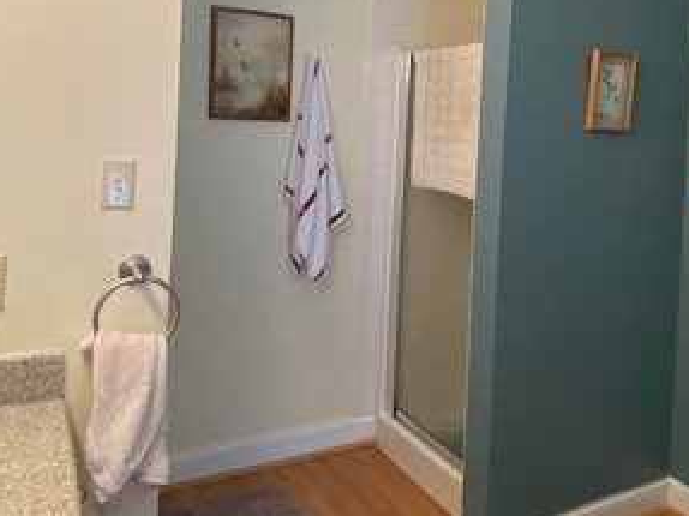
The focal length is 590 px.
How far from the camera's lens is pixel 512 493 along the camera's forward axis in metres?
2.08

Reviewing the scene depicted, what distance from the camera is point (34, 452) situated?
116 cm

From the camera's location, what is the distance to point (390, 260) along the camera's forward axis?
2.66m

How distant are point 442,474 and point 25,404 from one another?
5.08ft

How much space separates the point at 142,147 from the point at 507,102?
42.1 inches

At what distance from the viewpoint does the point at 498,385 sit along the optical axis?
1971 millimetres

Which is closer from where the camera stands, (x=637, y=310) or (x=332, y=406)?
(x=637, y=310)

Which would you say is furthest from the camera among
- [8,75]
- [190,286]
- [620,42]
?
[190,286]

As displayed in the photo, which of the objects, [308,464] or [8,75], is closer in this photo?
[8,75]

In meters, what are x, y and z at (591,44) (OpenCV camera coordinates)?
(0.84, -0.72, 1.84)

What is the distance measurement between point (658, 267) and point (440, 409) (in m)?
1.06

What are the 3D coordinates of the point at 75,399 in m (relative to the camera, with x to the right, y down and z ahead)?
(-0.58, 0.29, 1.42)

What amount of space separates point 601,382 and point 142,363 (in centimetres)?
158

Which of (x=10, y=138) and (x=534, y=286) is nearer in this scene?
(x=10, y=138)

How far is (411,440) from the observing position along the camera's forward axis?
8.55 ft

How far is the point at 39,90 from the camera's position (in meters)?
1.23

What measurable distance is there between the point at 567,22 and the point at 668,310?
1.18 meters

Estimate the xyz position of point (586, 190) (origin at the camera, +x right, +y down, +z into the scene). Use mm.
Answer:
(834, -244, 1969)

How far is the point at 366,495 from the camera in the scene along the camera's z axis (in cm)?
248

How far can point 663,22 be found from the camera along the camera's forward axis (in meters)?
1.97

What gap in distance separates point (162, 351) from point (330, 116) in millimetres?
1341

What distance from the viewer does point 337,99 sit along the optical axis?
2.43 metres

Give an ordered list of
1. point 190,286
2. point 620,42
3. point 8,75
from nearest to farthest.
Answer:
point 8,75
point 620,42
point 190,286
